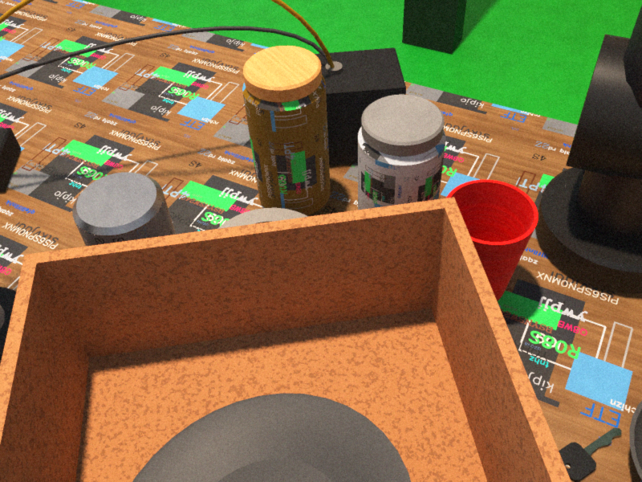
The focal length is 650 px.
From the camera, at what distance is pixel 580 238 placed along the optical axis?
0.547 metres

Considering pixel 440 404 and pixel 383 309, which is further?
pixel 383 309

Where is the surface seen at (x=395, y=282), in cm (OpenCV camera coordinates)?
(5.8, 3.2, 51.2)

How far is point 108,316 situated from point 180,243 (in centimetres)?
9.5

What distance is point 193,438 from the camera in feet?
1.350

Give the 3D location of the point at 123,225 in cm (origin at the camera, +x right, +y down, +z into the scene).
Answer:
(-13.8, -1.1, 45.8)

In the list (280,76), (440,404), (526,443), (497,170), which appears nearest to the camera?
(526,443)

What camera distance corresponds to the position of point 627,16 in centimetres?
199.6

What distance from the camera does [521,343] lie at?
521 millimetres

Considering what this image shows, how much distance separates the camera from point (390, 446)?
372 millimetres

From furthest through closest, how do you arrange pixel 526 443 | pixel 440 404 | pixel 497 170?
pixel 497 170 → pixel 440 404 → pixel 526 443

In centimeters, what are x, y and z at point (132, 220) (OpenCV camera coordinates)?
(-13.3, -1.4, 46.1)

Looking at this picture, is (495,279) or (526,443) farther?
(495,279)

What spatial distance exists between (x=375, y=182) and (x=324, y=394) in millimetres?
181

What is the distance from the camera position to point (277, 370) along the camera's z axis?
0.510 m

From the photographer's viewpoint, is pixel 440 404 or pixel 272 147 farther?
pixel 272 147

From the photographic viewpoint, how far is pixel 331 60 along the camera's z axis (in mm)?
618

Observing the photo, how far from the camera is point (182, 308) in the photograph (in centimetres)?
49.7

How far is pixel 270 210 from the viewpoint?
60.1 centimetres

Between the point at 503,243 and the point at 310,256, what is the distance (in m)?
0.141

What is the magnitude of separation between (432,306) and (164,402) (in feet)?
0.739

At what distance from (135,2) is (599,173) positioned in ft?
6.633

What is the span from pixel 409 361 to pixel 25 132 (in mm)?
510
